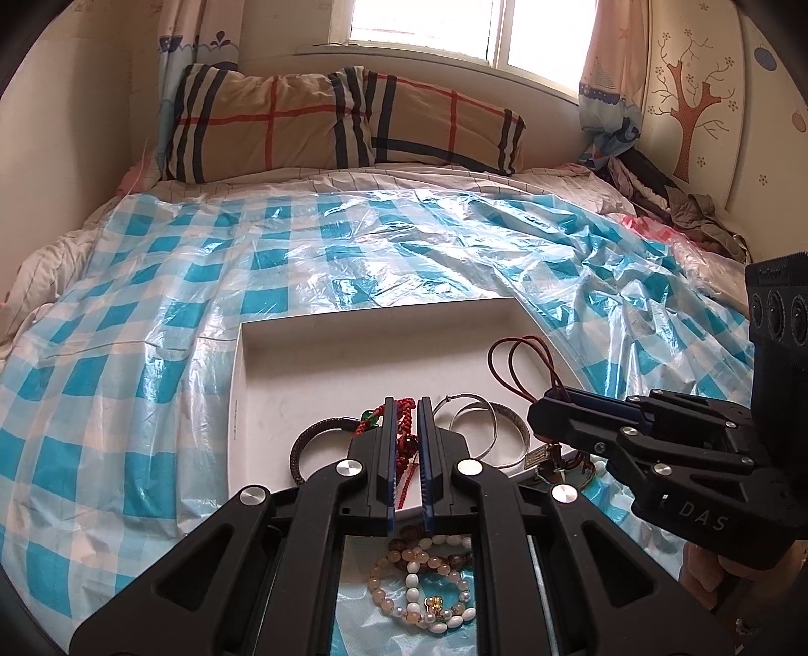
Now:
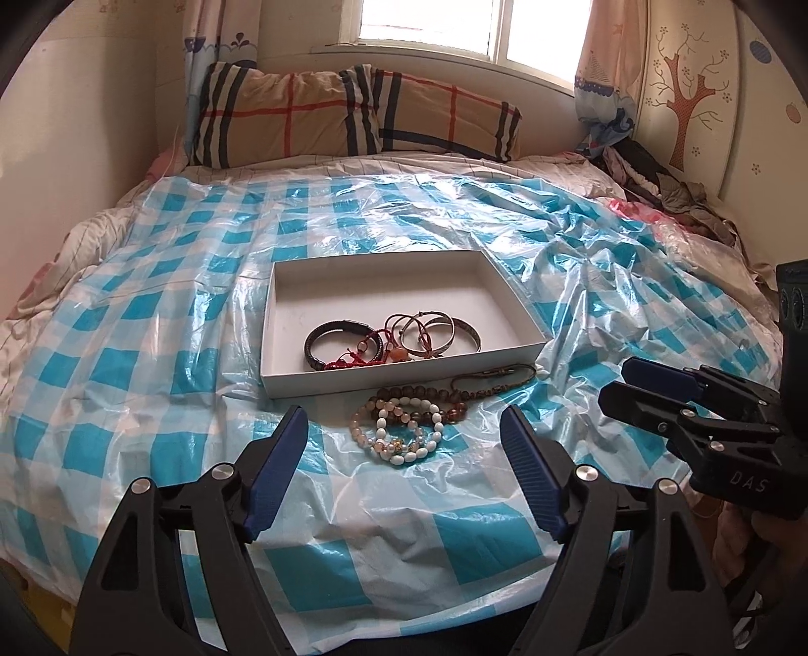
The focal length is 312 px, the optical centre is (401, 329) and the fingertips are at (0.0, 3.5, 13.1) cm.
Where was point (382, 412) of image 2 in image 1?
[411, 565]
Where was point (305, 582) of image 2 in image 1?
out of view
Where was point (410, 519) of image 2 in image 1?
out of view
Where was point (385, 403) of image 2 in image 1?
[414, 553]
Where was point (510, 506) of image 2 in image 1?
out of view
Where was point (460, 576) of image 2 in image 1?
out of view
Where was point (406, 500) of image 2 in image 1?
out of view
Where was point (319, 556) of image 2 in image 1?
out of view
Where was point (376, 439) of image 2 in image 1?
[406, 605]
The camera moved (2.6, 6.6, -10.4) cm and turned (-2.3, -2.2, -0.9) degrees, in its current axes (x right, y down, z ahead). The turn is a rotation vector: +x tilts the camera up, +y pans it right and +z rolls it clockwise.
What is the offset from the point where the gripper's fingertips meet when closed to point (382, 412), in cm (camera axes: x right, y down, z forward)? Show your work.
In image 1: (411, 565)
Lens distortion: too large to triangulate
Depth ≈ 25.8 cm
Right of the camera ≈ -1.7 cm
Down from the camera ≈ 7.0 cm
Offset = (right, down, depth) - fingertips = (-1.7, 7.0, 25.8) - (0.0, 3.5, 13.1) = (-1.7, 3.5, 12.7) cm
If I closed now, would that point be between the fingertips? no
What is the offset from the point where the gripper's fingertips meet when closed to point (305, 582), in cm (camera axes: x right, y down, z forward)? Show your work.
In image 1: out of view, so can't triangulate
Depth ≈ 14.0 cm
Right of the camera ≈ -6.0 cm
Down from the camera ≈ 15.9 cm
Offset = (right, down, depth) - fingertips = (-6.0, 15.9, 14.0) - (0.0, 3.5, 13.1) = (-6.0, 12.4, 0.9) cm
If I closed now, would that point be between the fingertips? no
